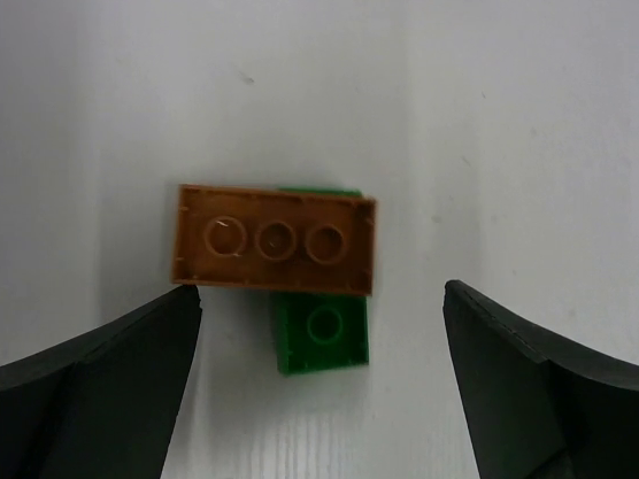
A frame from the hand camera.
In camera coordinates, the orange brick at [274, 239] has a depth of 6 in.
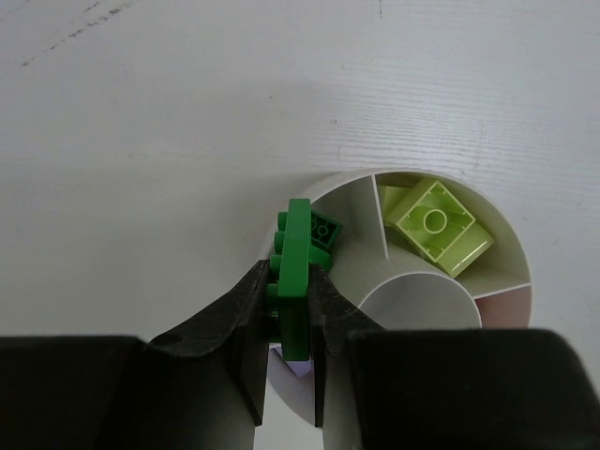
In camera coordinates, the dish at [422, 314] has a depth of 7 in.
